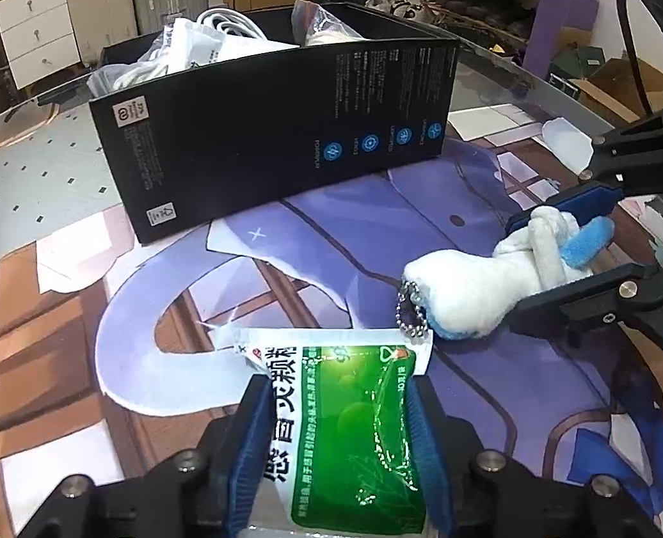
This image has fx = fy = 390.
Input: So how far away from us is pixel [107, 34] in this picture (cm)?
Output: 133.4 cm
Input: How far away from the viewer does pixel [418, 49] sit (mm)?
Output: 164 mm
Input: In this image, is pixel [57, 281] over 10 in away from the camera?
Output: nope
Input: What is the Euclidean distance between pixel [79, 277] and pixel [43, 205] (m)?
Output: 0.081 m
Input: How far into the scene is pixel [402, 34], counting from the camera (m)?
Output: 0.203 m
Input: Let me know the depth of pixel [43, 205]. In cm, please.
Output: 19.2 cm
